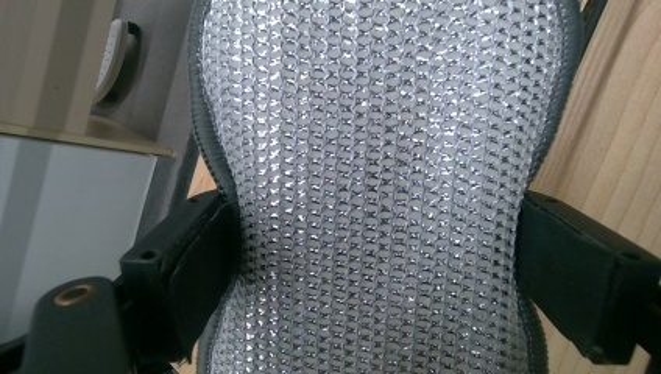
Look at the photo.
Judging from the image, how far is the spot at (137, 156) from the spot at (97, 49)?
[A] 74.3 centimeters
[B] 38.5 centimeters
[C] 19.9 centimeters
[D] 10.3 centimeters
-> B
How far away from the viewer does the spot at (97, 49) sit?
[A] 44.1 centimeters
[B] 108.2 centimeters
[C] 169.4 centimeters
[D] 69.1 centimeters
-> B
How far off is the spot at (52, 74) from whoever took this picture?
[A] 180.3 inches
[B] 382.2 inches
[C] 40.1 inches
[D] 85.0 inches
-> C
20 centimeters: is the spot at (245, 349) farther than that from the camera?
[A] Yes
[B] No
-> B
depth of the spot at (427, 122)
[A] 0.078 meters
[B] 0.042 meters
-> A
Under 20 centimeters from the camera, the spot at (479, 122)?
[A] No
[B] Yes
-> B
